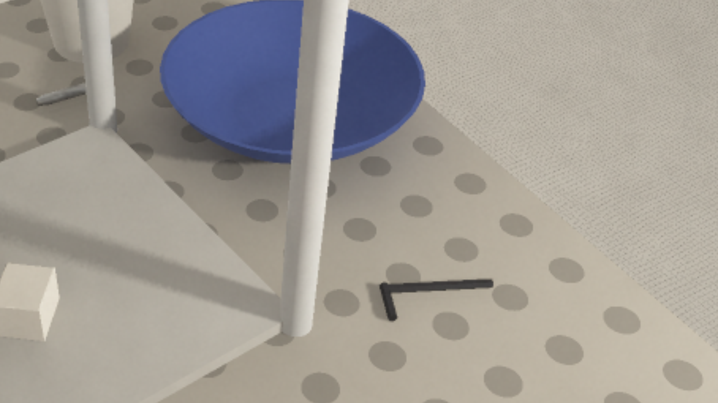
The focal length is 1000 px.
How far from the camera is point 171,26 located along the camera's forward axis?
2.399 ft

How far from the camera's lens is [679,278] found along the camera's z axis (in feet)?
5.652

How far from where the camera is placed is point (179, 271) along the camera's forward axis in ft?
1.778

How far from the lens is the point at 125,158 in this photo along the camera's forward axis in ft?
1.985

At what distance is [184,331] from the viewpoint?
1.679 feet

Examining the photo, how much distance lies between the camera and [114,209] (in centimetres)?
57.2

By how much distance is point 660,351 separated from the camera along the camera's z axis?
0.550m

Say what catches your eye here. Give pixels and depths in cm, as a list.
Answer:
- hex key [426,286]: 56.0 cm
- block [24,302]: 48.2 cm

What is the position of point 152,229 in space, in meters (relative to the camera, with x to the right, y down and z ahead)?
(-0.119, 0.016, 0.563)

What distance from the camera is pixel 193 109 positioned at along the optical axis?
63.4 cm
